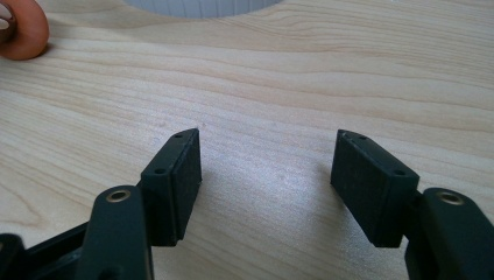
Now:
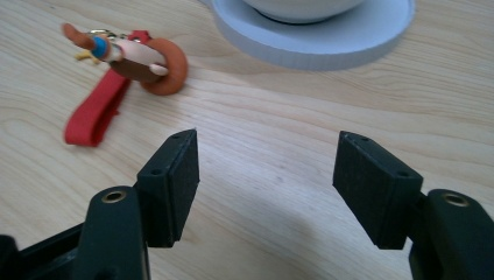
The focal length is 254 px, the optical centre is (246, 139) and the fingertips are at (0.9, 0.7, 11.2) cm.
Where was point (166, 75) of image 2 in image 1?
[12, 31]
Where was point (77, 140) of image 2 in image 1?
out of view
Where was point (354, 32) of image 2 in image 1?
out of view
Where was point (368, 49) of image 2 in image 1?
out of view
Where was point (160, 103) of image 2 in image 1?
[18, 69]
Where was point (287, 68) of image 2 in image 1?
[178, 17]
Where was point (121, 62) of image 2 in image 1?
out of view
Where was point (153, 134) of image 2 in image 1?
[4, 106]
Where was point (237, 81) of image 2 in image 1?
[117, 36]
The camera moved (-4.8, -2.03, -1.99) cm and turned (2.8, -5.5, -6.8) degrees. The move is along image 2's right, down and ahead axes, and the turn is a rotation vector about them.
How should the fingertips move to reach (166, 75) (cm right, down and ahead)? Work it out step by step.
Match in image 1: (12, 31)
Lens distortion: small
Corrected for the turn = (12, 31) rotated by (-2.8, 5.5, 6.8) degrees = (69, 30)
Parallax in x = 69 - 166 = -97 px
Pixels from centre = 69 - 246 = -177 px
Depth = (focal length * move right - pixels from centre * move ahead) / parallax = (254 * (-4.8) - (-177) * (-1.99)) / (-97) = (-1219.2 - 352.23) / (-97) = -1571.43 / (-97) = 16.2 cm
Right of the camera = (x - centre x) * depth / focal length = (166 - 246) * 16.2 / 254 = -5.1 cm
Down from the camera = (y - centre y) * depth / focal length = (75 - 139) * 16.2 / 254 = -4.1 cm
From the fingertips = (right, down, depth) - fingertips = (-5.1, -4.1, 16.2) - (0.9, 0.7, 11.2) = (-6.0, -4.8, 5.0) cm
If I closed now, would that point be between the fingertips? no
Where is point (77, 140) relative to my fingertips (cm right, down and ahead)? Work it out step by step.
Match in image 1: out of view, so can't triangulate
Estimated depth ~ 14.7 cm
Right of the camera = (x - centre x) * depth / focal length = (77 - 246) * 14.7 / 254 = -9.8 cm
Down from the camera = (y - centre y) * depth / focal length = (140 - 139) * 14.7 / 254 = 0.1 cm
From the fingertips = (right, down, depth) - fingertips = (-9.8, 0.1, 14.7) - (0.9, 0.7, 11.2) = (-10.7, -0.6, 3.5) cm
If I closed now, would that point be between the fingertips? no
